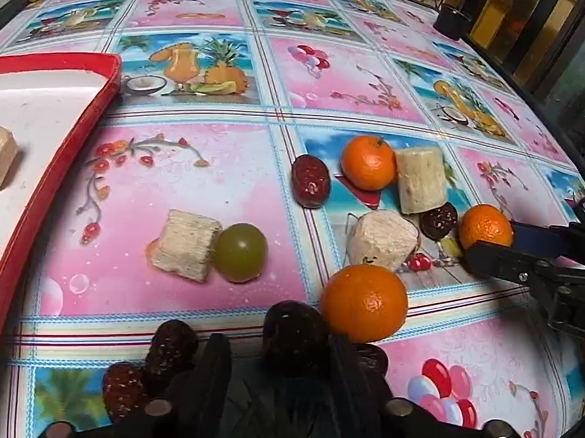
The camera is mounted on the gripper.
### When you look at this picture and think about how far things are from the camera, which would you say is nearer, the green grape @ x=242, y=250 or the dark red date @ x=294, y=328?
The dark red date.

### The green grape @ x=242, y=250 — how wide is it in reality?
2.3 centimeters.

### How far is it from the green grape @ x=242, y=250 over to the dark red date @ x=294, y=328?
4.0 centimeters.

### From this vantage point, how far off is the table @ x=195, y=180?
18.0 centimeters.

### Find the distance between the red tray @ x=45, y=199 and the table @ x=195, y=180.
8.1 centimeters.

